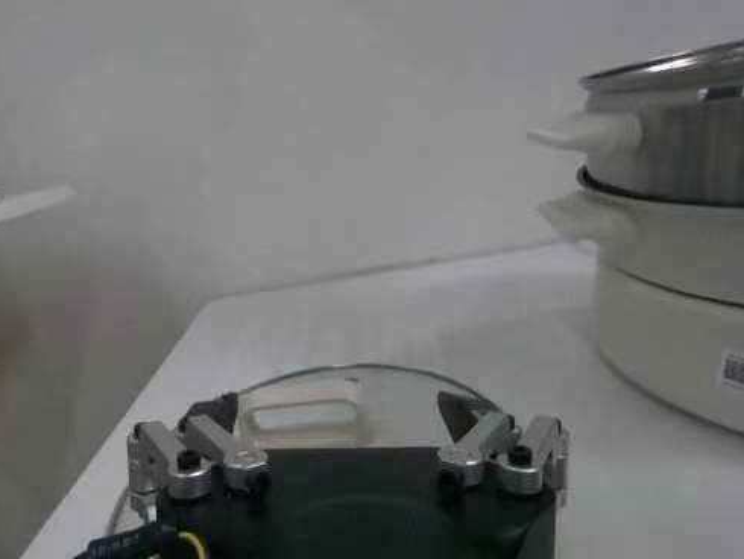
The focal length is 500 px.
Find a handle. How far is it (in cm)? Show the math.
Position in the image: (603, 134)
Edges: (529, 131), (641, 135)
Apparent span = √((641 − 529)² + (135 − 131)²) = 112 px
Real span ≈ 7.3 cm
Distance from the camera = focal length × real span / apparent span = 500 × 7.3 / 112 = 32.6 cm
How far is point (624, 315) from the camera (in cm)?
35.0
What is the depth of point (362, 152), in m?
0.668
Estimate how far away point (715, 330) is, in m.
0.285
